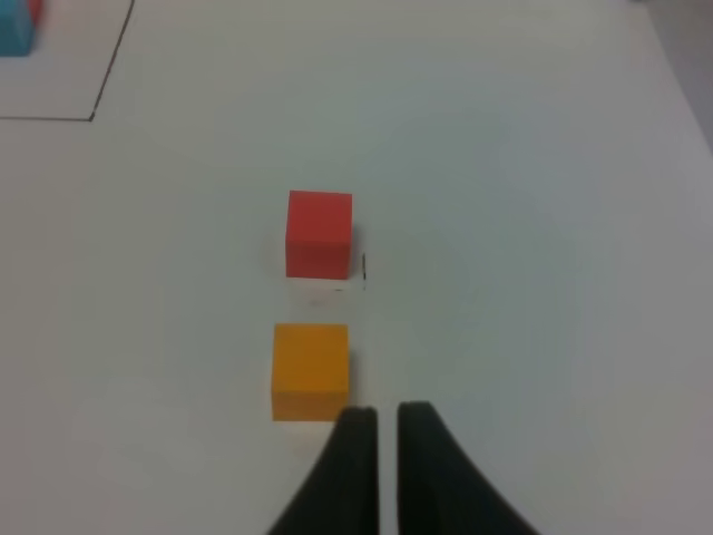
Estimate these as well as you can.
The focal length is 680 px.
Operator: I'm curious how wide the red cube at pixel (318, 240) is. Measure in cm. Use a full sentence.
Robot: The red cube at pixel (318, 240) has a width of 3.9 centimetres.
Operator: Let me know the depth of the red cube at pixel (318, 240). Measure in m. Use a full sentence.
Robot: The range from the camera to the red cube at pixel (318, 240) is 0.408 metres.
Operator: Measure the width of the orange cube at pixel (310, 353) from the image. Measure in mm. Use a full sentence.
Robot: In reality, the orange cube at pixel (310, 353) is 39 millimetres wide.
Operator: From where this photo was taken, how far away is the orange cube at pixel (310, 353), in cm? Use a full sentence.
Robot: The orange cube at pixel (310, 353) has a depth from the camera of 36.0 centimetres.
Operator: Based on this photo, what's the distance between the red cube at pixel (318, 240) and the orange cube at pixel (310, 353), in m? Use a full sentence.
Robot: The vector from the red cube at pixel (318, 240) to the orange cube at pixel (310, 353) has a length of 0.079 metres.
